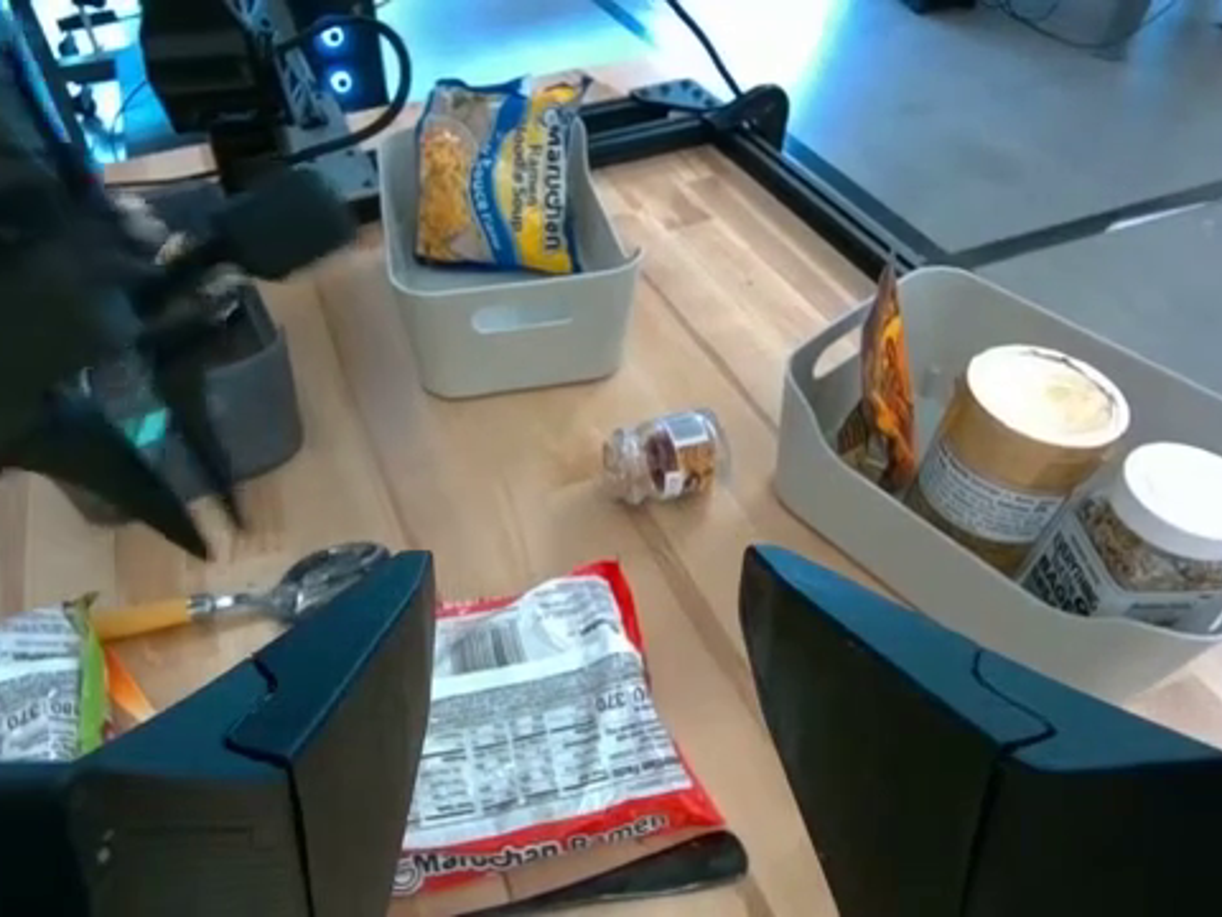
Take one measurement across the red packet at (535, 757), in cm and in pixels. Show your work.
Actual span ≈ 9.9 cm
Opposite edges: (502, 601), (557, 855)
Apparent span = √((557 - 502)² + (855 - 601)²) = 260 px
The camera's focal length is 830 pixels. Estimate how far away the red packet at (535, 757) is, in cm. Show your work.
Distance = focal length · actual span / apparent span = 830 · 9.9 / 260 = 31.6 cm
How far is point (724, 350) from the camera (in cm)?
51.3
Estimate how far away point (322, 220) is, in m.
0.259
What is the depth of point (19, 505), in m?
0.443
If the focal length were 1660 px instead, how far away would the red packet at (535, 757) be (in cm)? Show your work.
Distance = focal length · actual span / apparent span = 1660 · 9.9 / 260 = 63.2 cm
